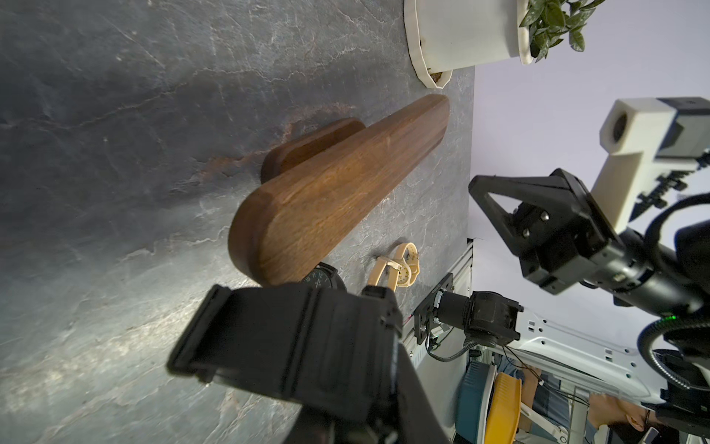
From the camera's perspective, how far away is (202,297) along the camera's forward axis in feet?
0.551

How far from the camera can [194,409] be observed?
6.69 inches

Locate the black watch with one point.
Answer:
(320, 278)

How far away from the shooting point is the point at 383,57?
0.309 m

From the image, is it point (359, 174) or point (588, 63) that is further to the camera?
point (588, 63)

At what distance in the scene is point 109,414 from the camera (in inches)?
5.34

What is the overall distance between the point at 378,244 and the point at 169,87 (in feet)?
0.852

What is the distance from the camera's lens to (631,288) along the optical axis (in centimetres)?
19.2

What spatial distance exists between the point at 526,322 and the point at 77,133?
55.5cm

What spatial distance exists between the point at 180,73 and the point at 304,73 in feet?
0.325

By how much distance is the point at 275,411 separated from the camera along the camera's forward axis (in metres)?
0.225

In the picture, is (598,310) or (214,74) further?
(598,310)

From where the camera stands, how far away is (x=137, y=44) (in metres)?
0.132

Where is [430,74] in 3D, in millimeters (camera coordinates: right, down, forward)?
(120, -223, 411)

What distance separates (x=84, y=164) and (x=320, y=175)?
11.6 centimetres

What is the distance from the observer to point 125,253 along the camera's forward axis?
5.32 inches

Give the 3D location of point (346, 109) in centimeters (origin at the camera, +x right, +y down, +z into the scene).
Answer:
(-1.2, -10.9, 26.5)
